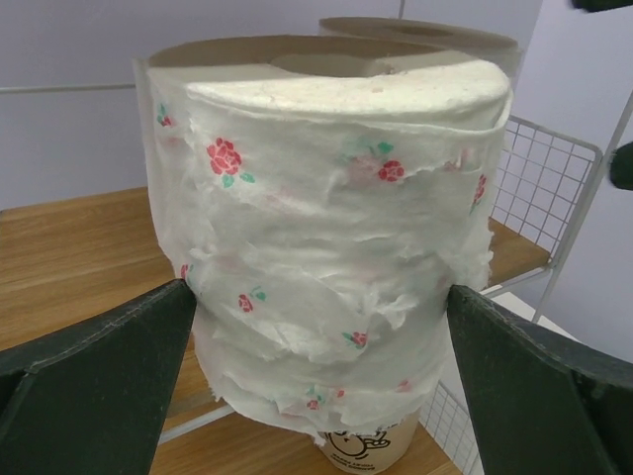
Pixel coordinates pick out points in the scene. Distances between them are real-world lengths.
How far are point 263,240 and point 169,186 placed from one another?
0.104ft

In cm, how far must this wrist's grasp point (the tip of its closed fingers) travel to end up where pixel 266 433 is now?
31.1

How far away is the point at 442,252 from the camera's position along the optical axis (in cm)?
11.4

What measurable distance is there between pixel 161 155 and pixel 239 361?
6.2cm

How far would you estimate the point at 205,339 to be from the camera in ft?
0.45

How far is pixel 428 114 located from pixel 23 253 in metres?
0.23

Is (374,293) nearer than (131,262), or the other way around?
(374,293)

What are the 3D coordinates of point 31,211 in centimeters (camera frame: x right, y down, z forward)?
(-17.9, -1.6, 27.3)

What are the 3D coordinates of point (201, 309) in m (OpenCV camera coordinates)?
(-0.035, 0.022, 0.130)

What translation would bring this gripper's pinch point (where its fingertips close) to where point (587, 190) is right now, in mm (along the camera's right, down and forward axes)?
(152, -45, 84)

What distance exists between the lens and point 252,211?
0.324ft

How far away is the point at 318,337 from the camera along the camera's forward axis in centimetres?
11.1

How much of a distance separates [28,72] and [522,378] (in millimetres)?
401

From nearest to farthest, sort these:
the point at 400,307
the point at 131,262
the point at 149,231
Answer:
1. the point at 400,307
2. the point at 131,262
3. the point at 149,231

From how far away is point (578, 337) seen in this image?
60.0 centimetres

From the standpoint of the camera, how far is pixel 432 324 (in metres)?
0.13

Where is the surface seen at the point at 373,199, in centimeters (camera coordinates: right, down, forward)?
(1.3, -0.9, 9.6)

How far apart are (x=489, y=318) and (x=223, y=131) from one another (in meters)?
0.08

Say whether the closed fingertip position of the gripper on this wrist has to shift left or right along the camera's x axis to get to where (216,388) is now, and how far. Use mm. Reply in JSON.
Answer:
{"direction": "left", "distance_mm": 34}

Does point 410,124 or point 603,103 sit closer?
point 410,124

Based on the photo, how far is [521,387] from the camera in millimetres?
89

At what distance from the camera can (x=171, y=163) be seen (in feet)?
0.35

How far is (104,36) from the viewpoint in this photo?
13.80 inches

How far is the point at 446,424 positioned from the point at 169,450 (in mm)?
273

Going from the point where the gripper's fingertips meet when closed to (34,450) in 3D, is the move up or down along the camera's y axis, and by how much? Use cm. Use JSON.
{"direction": "down", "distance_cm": 1.7}

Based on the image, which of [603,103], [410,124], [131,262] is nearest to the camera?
[410,124]
